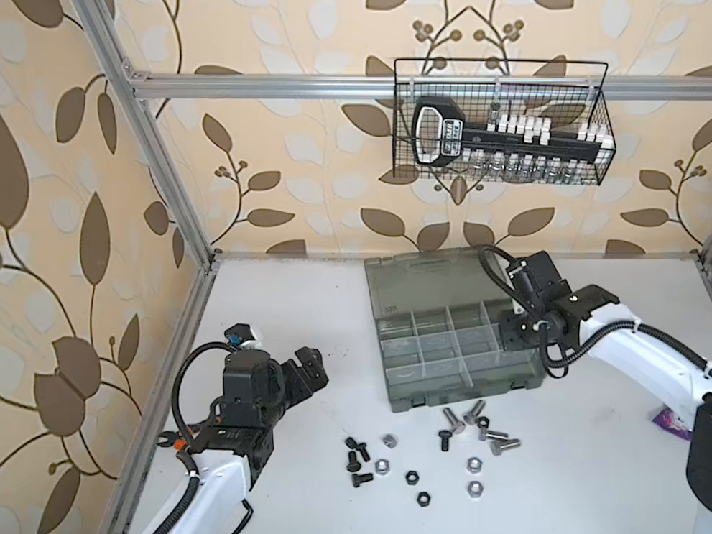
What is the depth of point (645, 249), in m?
1.255
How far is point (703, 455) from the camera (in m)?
0.510
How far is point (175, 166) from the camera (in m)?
1.086
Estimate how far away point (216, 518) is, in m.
0.529
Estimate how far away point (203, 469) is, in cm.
56.6
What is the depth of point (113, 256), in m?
0.920
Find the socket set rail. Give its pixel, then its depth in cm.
(501, 147), 85.8 cm
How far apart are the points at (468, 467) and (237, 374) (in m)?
0.444
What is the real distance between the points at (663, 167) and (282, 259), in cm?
84.7
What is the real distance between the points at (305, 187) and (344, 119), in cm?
18.8
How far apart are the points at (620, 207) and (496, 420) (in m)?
0.552
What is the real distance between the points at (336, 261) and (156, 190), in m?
0.395
